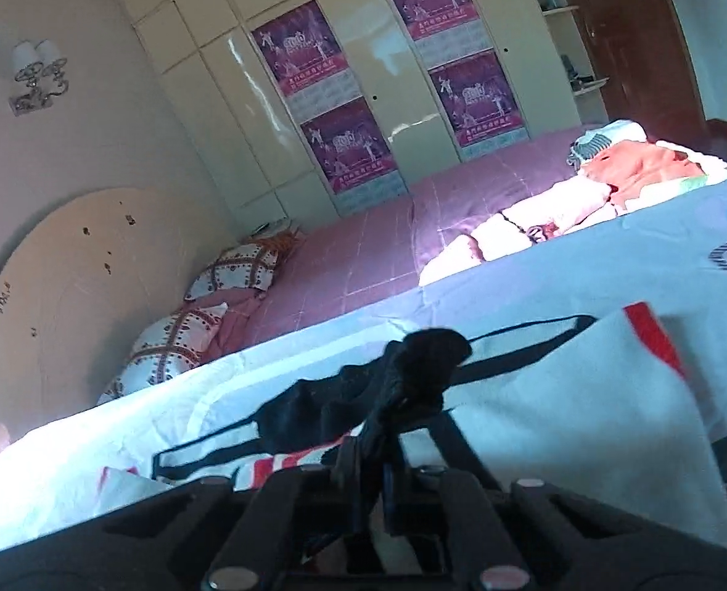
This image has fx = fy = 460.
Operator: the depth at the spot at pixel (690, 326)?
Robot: 0.25 m
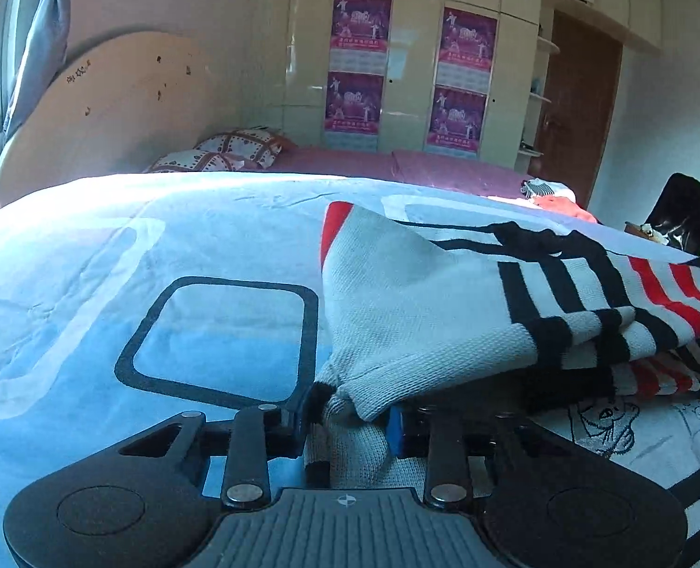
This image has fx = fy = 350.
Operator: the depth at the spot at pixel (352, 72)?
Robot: 2.12 m
